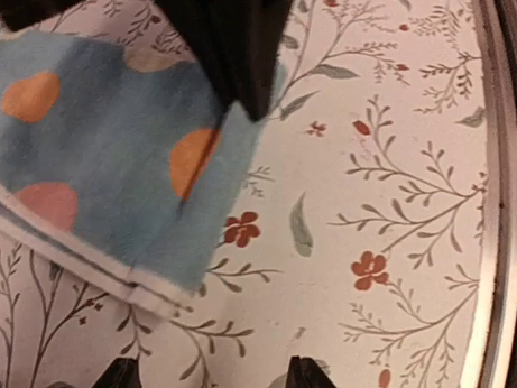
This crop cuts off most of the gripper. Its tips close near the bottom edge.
1. Up-down offset from the TCP line to the towel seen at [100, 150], per the wrist camera?
The vertical component of the towel's offset from the gripper axis, in the wrist image, is 0.5 in up.
2. How much more forward travel do the fingers need to be level with the towel?
For the fingertips to be even with the towel, the arm must advance 5.2 in.
3. Would the gripper have to move left or right to meet the towel?
Relative to the end effector, the towel falls on the left.
